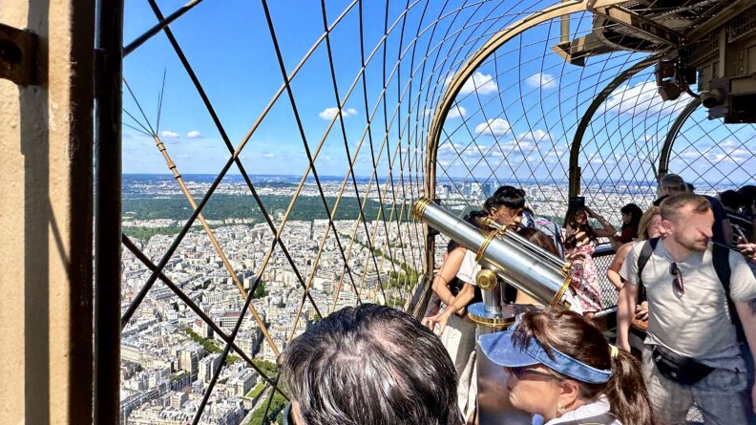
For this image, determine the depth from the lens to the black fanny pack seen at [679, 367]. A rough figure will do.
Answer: 200 centimetres
